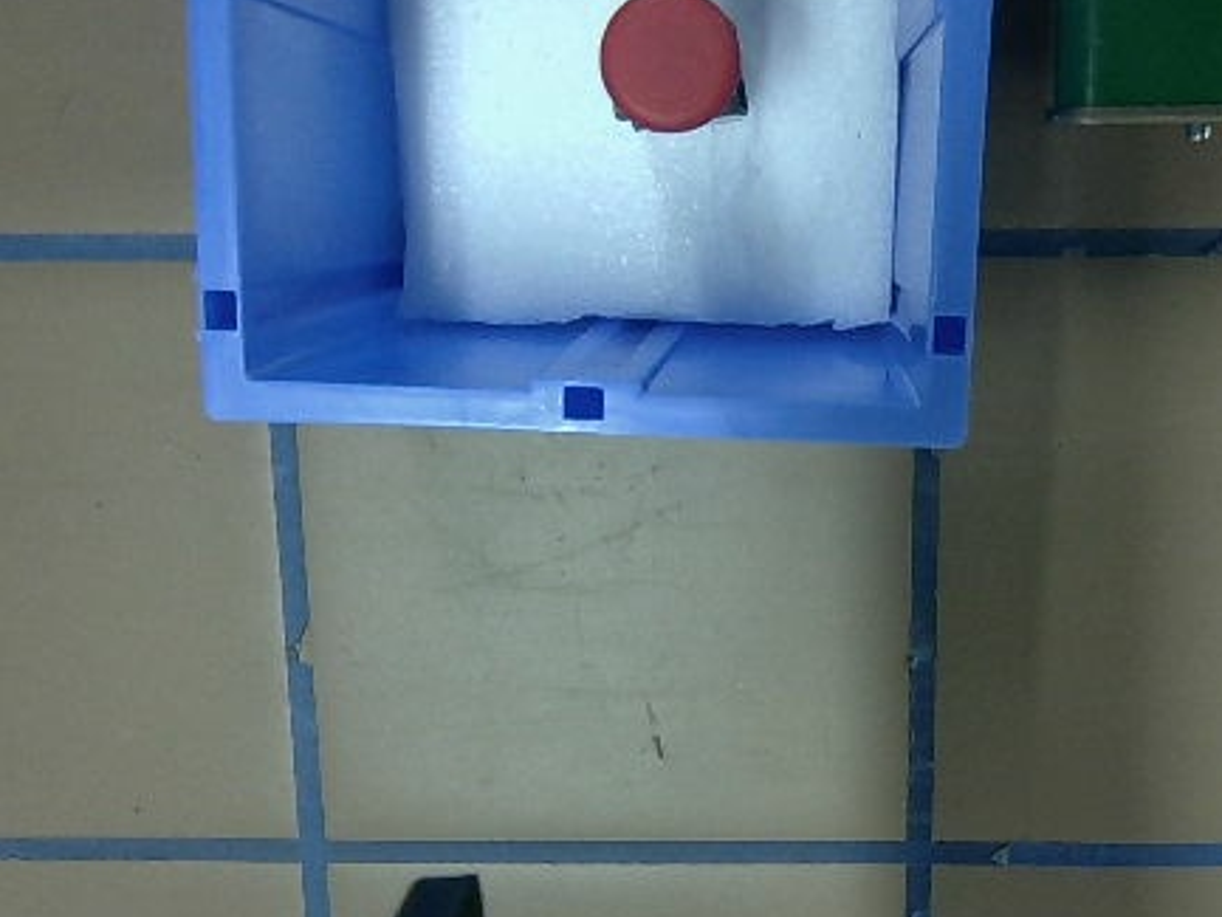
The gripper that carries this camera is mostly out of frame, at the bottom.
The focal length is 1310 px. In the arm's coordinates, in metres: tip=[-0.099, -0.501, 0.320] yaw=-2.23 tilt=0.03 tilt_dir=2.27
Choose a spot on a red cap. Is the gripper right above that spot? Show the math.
Red cap: at (667, 43)
Spot straight below the gripper: (818, 463)
Error right in the image ≈ -0.041 m
Error up in the image ≈ 0.134 m
Image right, in the arm's axes = (cos(yaw), sin(yaw)) = (cos(-2.23), sin(-2.23)) = (-0.612, -0.790)
Image up, in the arm's axes = (-sin(yaw), cos(yaw)) = (0.790, -0.612)
Move = error right × image right + error up × image up = -0.041 × (-0.612, -0.790) + 0.134 × (0.790, -0.612) = (0.131, -0.050) m
New position = tip + move = (-0.099, -0.501) + (0.131, -0.050) = (0.032, -0.551) m
Length of the move = √(0.131² + (-0.050)²) = 0.140 m
Lined up (within 0.02 m)? 0.140 ≥ 0.02, so no
